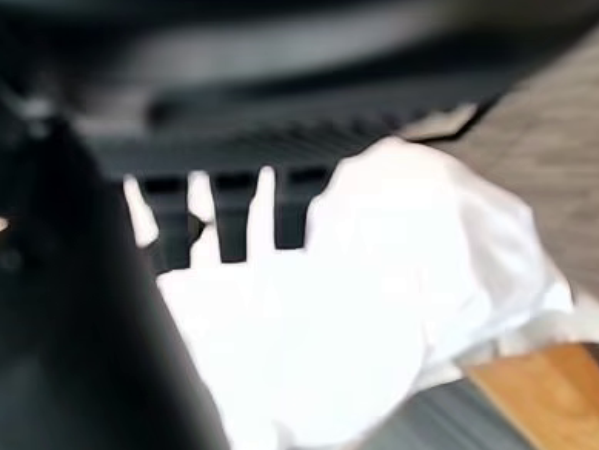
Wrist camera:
point (93, 88)-to-point (379, 164) depth gap: 56.4 cm
measured depth of point (261, 447): 63.6 cm
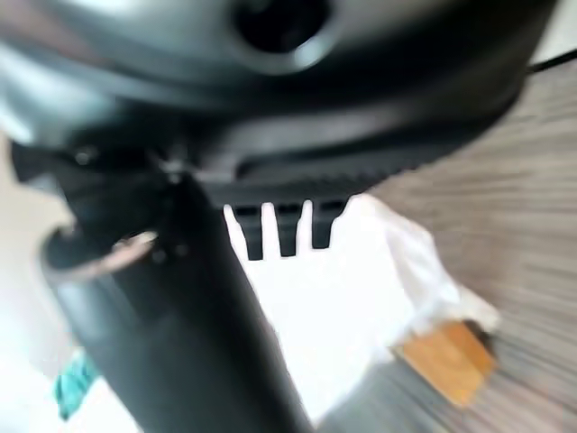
point (30, 136)-to-point (89, 212) depth gap: 5.0 cm
measured depth of point (95, 214): 11.3 cm
